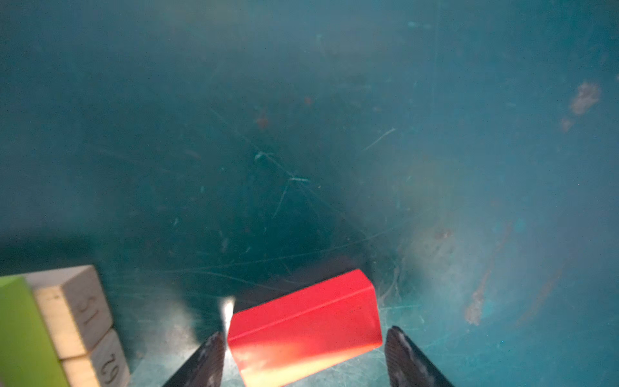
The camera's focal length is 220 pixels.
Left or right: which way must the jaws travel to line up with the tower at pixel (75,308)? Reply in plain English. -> For alignment with the tower at pixel (75,308), the direction of travel is left.
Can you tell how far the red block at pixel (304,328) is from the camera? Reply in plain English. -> The distance from the camera to the red block at pixel (304,328) comes out to 0.083 m.
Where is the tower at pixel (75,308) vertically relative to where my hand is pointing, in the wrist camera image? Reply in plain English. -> Relative to where the jaws point in the wrist view, the tower at pixel (75,308) is 0.028 m up.
